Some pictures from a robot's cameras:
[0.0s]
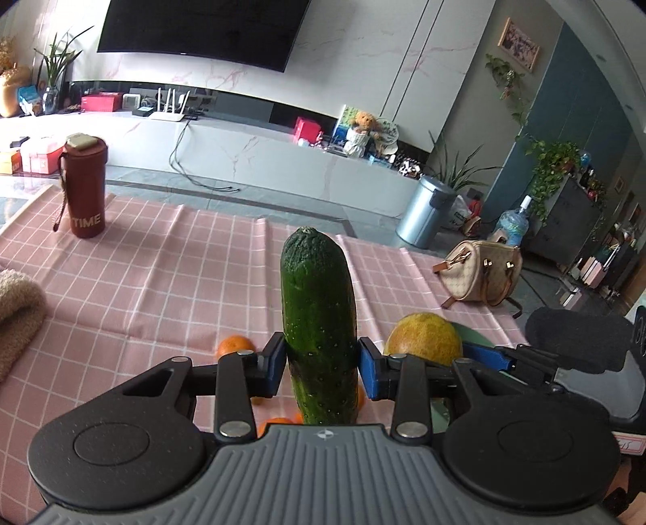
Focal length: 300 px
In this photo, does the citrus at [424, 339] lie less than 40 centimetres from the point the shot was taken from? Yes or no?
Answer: yes
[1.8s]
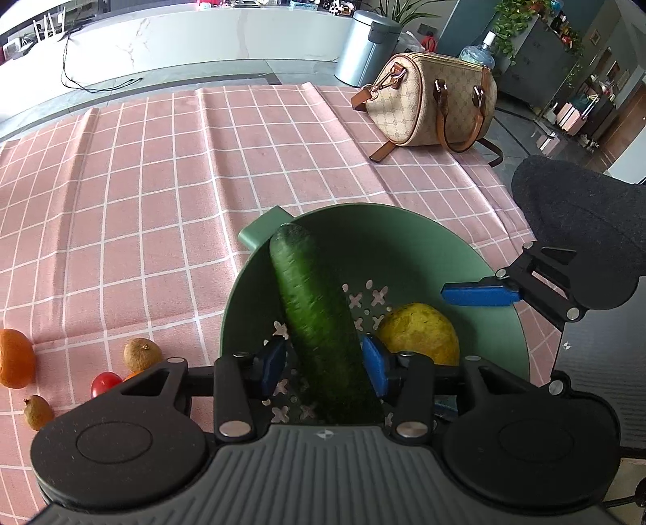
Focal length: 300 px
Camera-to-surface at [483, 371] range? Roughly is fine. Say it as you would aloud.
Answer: eight centimetres
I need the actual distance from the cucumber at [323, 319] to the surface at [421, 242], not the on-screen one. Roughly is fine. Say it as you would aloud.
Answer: ten centimetres
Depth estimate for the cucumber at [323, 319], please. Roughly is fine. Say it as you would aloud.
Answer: fifteen centimetres
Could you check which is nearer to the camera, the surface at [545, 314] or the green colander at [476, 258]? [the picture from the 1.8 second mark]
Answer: the surface at [545, 314]
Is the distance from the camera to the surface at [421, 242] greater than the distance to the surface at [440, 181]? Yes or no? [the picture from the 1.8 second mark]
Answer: no
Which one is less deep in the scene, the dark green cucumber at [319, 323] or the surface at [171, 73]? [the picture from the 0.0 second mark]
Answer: the dark green cucumber at [319, 323]
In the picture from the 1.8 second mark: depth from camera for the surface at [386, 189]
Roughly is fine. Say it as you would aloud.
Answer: thirty-two centimetres
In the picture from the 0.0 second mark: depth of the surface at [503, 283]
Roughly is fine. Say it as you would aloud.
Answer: sixty-one centimetres
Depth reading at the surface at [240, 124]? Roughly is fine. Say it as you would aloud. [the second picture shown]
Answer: thirty-three centimetres
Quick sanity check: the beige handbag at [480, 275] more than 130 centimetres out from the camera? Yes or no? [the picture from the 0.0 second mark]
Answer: no
